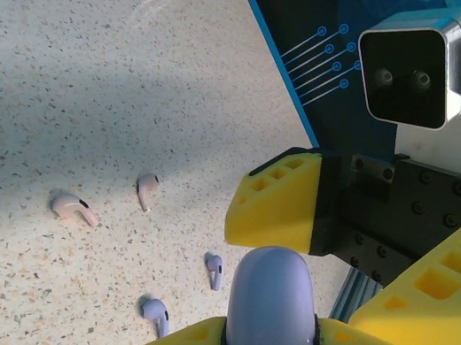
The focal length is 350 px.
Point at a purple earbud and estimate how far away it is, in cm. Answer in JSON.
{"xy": [153, 310], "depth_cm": 25.4}
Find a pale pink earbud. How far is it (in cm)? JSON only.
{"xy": [66, 203], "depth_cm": 22.5}
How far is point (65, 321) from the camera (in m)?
0.211
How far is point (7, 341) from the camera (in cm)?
18.4
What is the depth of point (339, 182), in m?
0.198
